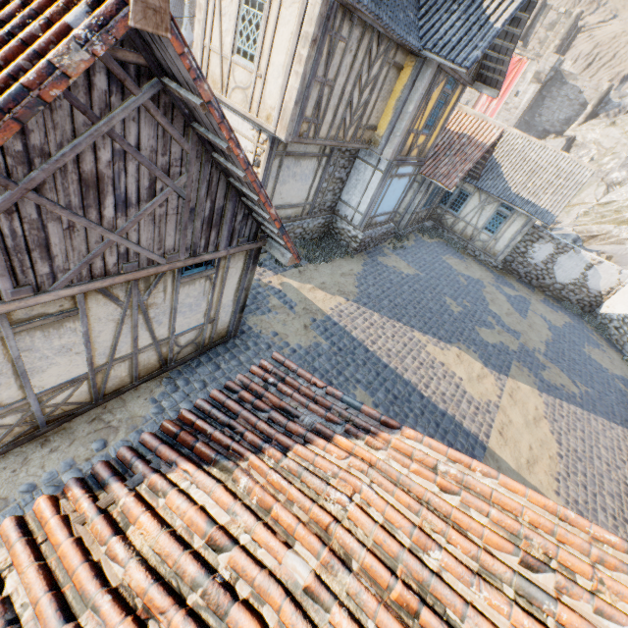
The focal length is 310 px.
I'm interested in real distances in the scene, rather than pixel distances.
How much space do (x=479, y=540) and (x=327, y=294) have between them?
8.98 m

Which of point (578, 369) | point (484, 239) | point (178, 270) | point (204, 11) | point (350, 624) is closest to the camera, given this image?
point (350, 624)

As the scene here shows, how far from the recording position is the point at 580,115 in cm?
3975

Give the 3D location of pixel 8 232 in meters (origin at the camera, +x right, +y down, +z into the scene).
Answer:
(-2.80, -0.75, 2.88)

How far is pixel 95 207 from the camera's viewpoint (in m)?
3.31

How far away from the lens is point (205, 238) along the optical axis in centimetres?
479

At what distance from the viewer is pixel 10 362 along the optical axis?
3975 millimetres

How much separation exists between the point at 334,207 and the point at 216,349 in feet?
28.9

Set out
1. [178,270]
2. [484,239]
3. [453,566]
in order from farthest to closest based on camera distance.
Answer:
[484,239], [178,270], [453,566]

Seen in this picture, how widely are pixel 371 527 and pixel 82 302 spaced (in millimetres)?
4309

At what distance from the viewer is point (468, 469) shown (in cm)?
279

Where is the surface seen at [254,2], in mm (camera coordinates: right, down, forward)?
(-1397, -7333, 7391)

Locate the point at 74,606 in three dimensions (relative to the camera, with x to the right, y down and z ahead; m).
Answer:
(-1.37, 1.68, 1.80)

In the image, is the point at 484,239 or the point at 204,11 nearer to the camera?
the point at 204,11

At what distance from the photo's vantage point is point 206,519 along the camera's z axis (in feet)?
7.33

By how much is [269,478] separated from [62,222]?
319 cm

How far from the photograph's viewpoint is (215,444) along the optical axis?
2.81m

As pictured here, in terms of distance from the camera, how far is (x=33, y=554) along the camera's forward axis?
196 centimetres

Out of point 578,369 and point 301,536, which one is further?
point 578,369

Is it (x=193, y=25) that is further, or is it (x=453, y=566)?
(x=193, y=25)

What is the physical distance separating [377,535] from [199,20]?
11.9 metres

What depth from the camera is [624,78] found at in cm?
5856

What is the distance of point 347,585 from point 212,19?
1163 cm
